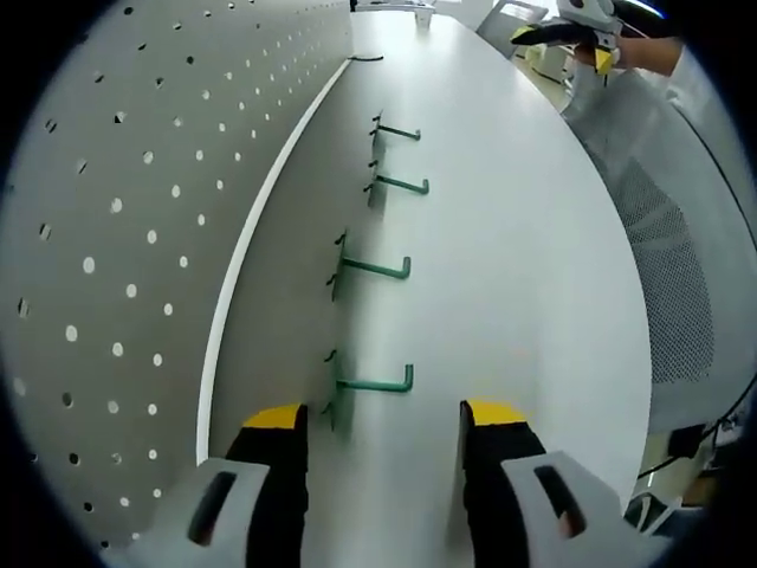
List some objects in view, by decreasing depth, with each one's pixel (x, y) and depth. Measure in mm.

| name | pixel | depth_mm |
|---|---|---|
| green metal hook | [405, 272] | 148 |
| green metal hook | [407, 385] | 125 |

